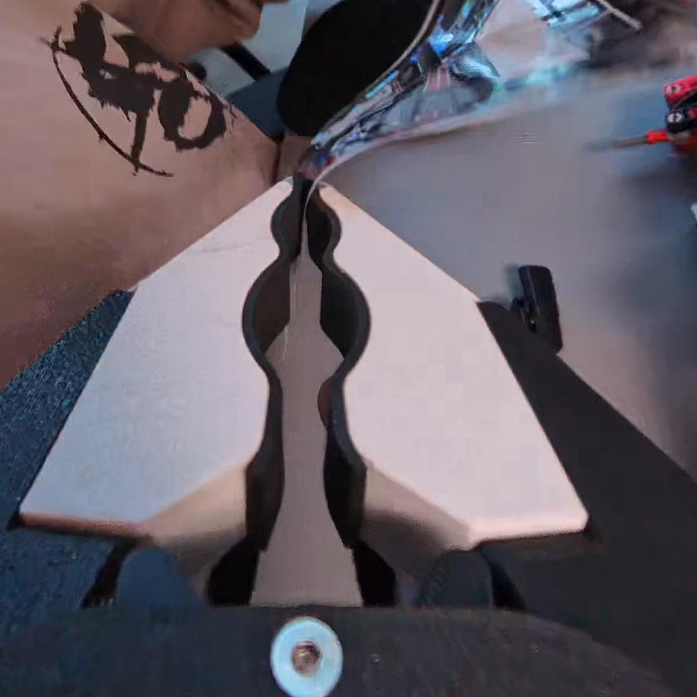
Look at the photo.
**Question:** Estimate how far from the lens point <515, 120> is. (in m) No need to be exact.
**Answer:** Around 0.34 m.

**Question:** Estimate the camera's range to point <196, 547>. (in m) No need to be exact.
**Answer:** Around 0.07 m.

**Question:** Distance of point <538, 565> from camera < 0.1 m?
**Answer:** Yes.

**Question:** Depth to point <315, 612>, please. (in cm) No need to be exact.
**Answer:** Around 6 cm.

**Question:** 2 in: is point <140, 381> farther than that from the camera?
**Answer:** Yes.

